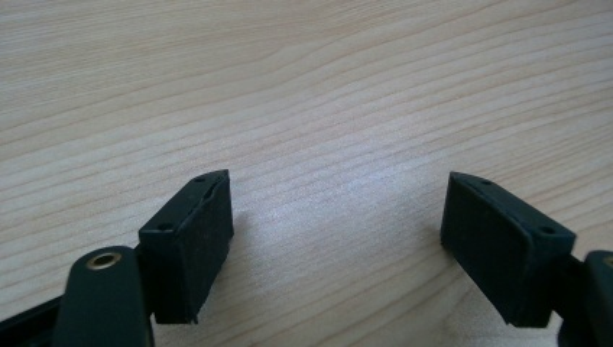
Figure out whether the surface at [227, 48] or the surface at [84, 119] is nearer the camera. The surface at [84, 119].
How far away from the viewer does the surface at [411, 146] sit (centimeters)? 12.2 centimetres.
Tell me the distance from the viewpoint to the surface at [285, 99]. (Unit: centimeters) 13.4 centimetres.
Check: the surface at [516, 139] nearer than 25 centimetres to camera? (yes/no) Yes.
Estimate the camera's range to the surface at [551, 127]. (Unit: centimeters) 12.7 centimetres.
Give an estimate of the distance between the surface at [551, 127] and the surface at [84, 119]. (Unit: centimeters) 19.2 centimetres.
